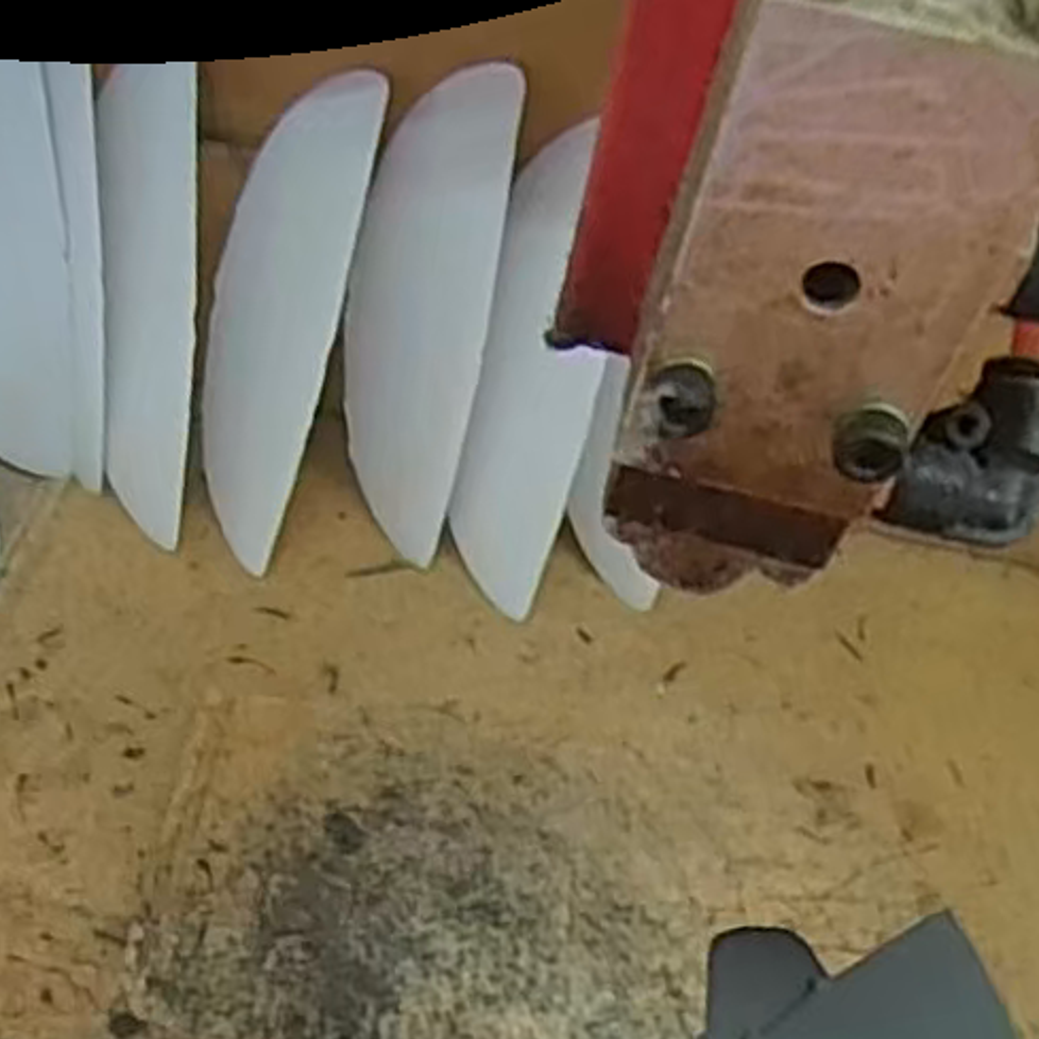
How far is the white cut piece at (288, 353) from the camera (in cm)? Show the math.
Endpoints: (364, 68), (250, 574)
Actual size ≈ 20.9 cm
Size in pixels = √((364 − 250)² + (574 − 68)²) = 519 px
Focal length ≈ 1330 px
Distance from the camera = focal length × actual size ÷ size in pixels = 1330 × 20.9 ÷ 519 = 53.6 cm
